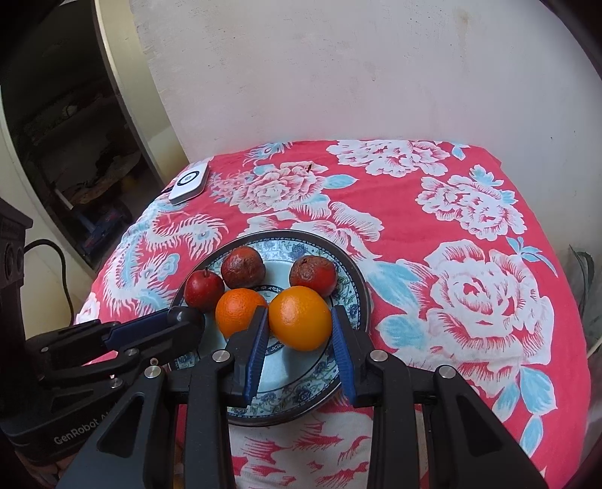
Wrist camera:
real distance the spot at (440, 116) to the spot at (192, 97): 410 mm
foreground pick, the spot at (353, 431) vs the spot at (326, 351): The spot at (353, 431)
depth of the spot at (440, 116): 254 mm
lens-to-spot at (192, 97) distance: 308 mm
the spot at (306, 356) vs the spot at (320, 424) nearer: The spot at (320, 424)
the spot at (353, 431) to the spot at (326, 351) straight line: 52 mm
estimated 3D distance, the spot at (320, 424) to the spot at (289, 299): 74 mm
